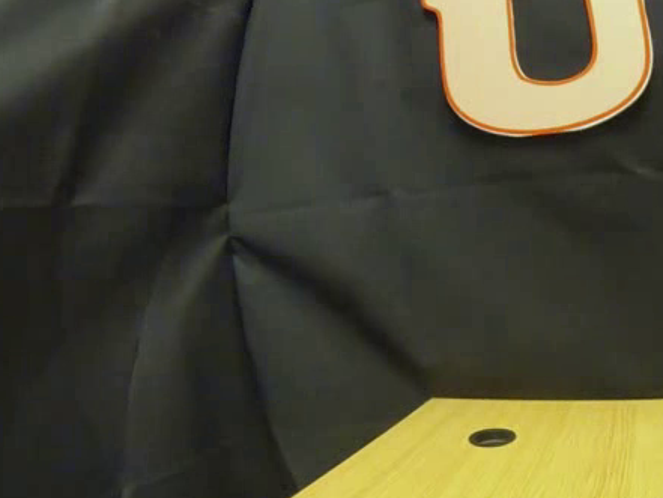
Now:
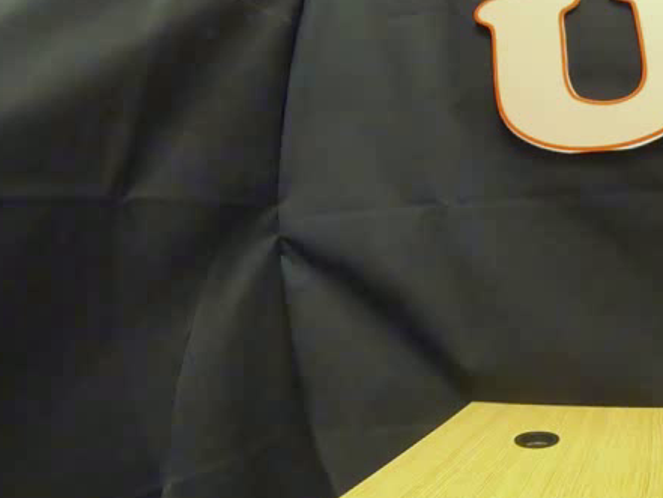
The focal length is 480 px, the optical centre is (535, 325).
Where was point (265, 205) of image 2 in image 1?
[214, 205]
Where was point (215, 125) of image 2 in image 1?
[162, 126]
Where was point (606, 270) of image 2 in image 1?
[561, 258]
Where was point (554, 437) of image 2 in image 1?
[510, 434]
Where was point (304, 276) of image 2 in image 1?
[256, 274]
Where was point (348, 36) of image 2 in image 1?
[296, 30]
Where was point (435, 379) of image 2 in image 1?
[391, 377]
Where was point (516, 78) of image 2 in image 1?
[463, 63]
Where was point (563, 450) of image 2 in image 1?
[518, 448]
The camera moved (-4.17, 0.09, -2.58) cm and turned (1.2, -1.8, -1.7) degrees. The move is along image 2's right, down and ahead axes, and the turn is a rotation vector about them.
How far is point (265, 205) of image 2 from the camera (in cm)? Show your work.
Same point in image 1: (214, 205)
Lens distortion: too large to triangulate
Estimated depth ~ 59.6 cm
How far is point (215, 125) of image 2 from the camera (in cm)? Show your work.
Same point in image 1: (162, 126)
Lens distortion: too large to triangulate
Estimated depth ~ 47.8 cm
